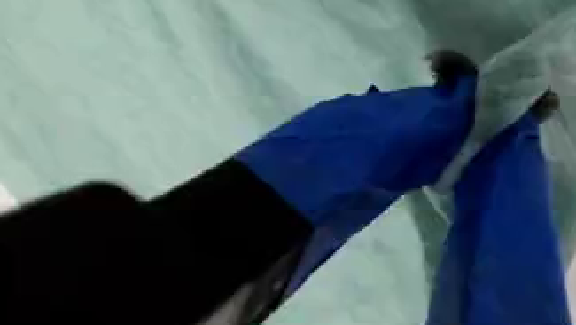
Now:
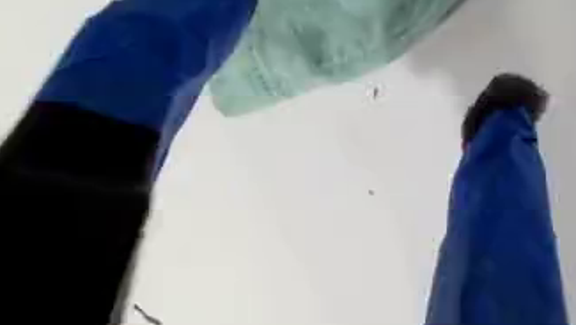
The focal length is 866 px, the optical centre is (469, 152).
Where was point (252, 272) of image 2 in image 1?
out of view
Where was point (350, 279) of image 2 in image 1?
out of view
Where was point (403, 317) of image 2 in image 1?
out of view
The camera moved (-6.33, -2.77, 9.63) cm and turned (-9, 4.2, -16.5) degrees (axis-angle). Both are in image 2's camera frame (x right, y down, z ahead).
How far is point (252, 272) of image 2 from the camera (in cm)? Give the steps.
In image 1: out of view, so can't triangulate
Estimated depth ≈ 26.0 cm
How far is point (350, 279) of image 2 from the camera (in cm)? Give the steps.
In image 1: out of view, so can't triangulate
Estimated depth ≈ 24.4 cm
